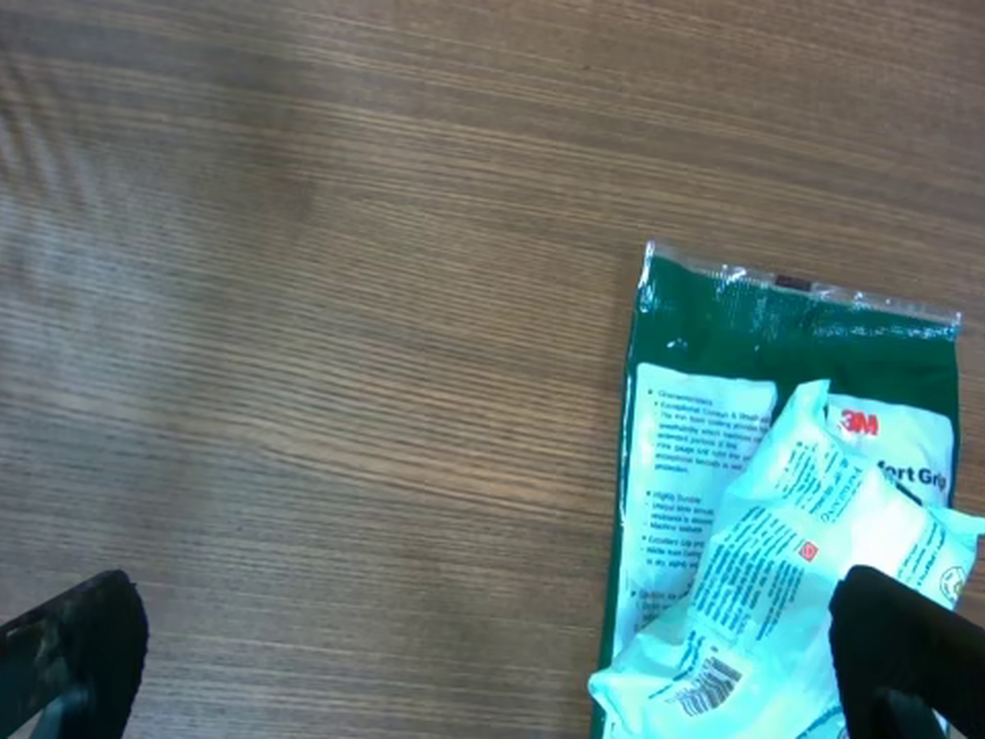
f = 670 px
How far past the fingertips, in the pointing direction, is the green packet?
15.7 centimetres

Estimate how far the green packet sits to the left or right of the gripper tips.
Right 9.3 centimetres

